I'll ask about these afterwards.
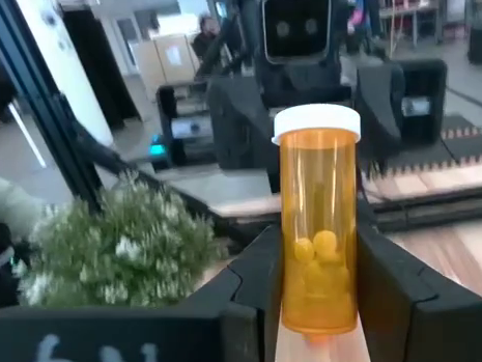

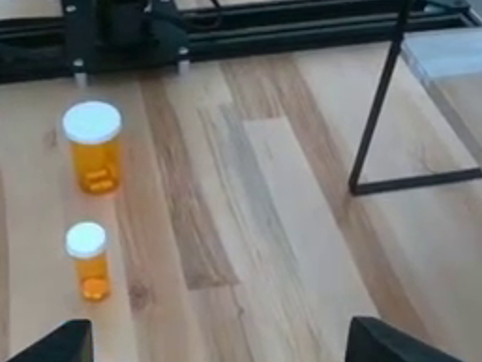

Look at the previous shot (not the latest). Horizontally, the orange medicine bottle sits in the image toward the right.
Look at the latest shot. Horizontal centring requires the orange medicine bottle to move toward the right.
